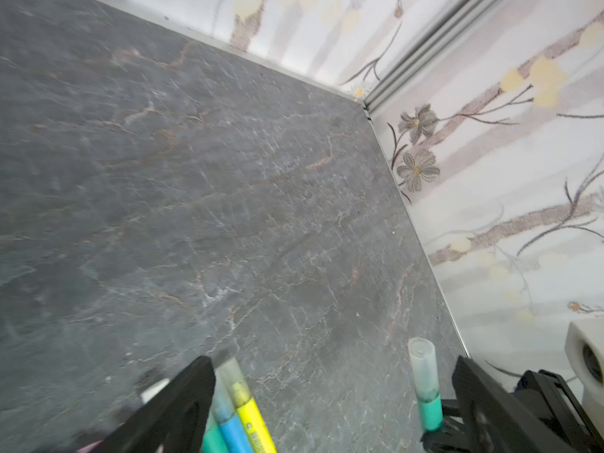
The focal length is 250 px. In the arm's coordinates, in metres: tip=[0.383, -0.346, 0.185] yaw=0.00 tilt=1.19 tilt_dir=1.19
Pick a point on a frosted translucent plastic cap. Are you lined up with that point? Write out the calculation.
Frosted translucent plastic cap: pixel (421, 350)
Spot straight below the gripper: (184, 386)
Gap right in the image ≈ 0.076 m
Gap up in the image ≈ 0.013 m
Image right, in the arm's axes = (cos(yaw), sin(yaw)) = (cos(0.00), sin(0.00)) = (1.000, 0.000)
Image up, in the arm's axes = (-sin(yaw), cos(yaw)) = (0.000, 1.000)
Move = gap right × image right + gap up × image up = 0.076 × (1.000, 0.000) + 0.013 × (0.000, 1.000) = (0.076, 0.013) m
Target = tip + move = (0.383, -0.346) + (0.076, 0.013) = (0.459, -0.333) m
Distance to move = √(0.076² + 0.013²) = 0.077 m
Lined up (within 0.02 m)? 0.077 ≥ 0.02, so no
